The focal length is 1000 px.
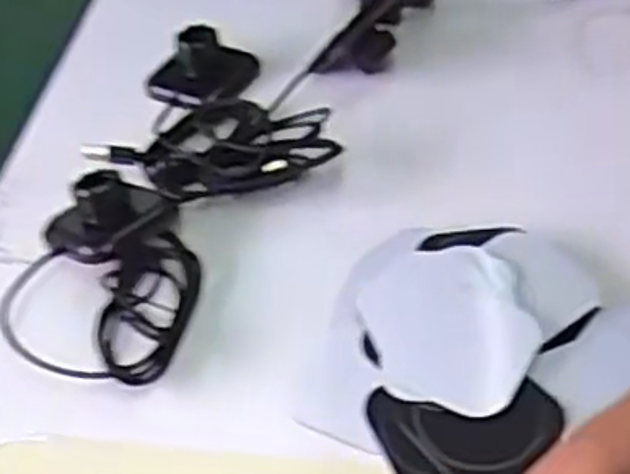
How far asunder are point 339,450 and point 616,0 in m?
0.374

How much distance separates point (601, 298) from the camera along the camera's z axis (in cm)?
44.0

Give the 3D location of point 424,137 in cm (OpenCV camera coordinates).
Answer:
(5.9, -5.3, 55.4)

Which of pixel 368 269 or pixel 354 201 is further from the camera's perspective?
pixel 354 201

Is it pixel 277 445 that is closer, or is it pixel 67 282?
pixel 277 445

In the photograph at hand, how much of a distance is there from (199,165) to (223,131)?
0.129 ft

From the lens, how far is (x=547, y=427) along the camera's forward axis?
396 millimetres

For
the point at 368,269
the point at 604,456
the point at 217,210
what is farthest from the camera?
the point at 217,210

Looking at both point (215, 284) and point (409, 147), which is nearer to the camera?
point (215, 284)

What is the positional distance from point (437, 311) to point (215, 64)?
245mm

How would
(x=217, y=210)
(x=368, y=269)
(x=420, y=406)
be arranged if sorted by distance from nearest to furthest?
(x=420, y=406), (x=368, y=269), (x=217, y=210)

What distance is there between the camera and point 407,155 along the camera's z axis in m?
0.546

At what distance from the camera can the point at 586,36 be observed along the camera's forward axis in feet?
2.015

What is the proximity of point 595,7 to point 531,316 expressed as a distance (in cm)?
28.2

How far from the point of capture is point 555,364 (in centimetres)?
41.8

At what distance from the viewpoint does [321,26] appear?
0.675 meters

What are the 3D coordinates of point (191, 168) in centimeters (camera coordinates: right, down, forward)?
(-6.5, -3.5, 53.0)

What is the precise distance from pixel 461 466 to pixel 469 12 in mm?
346

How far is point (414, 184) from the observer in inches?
21.14

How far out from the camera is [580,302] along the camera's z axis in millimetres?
436

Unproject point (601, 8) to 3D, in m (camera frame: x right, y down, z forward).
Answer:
(0.174, -0.137, 0.632)

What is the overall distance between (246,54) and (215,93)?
0.037 metres

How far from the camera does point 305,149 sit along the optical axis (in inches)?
20.85
